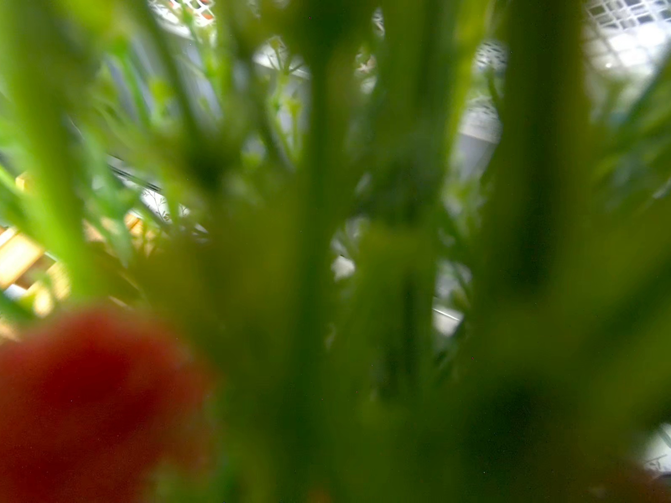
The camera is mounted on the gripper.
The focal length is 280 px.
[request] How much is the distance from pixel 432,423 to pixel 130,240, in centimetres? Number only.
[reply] 8.4
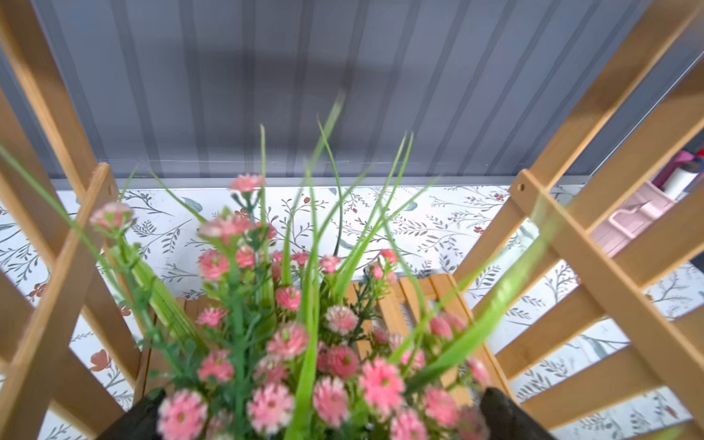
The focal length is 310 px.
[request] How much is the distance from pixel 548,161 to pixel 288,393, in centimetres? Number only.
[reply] 24.3
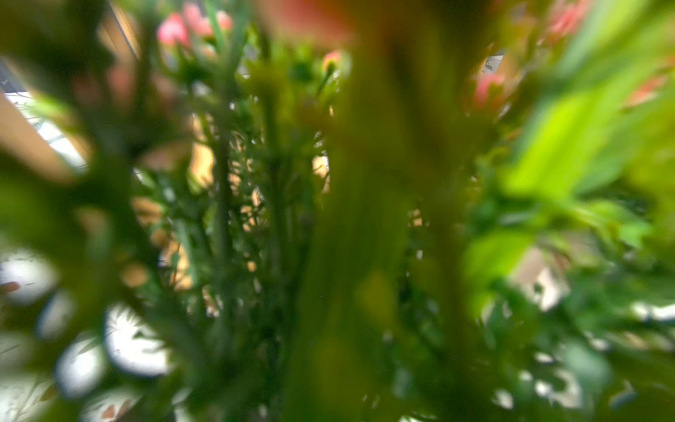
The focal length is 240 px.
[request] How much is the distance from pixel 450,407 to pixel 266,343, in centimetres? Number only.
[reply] 6.5
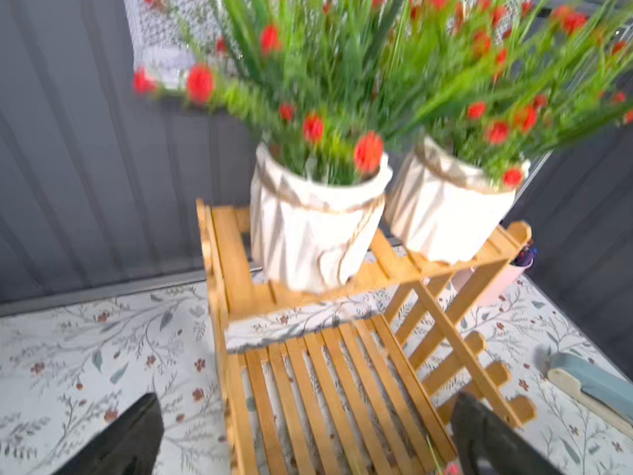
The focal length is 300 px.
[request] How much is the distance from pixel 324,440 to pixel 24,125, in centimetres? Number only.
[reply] 50.2
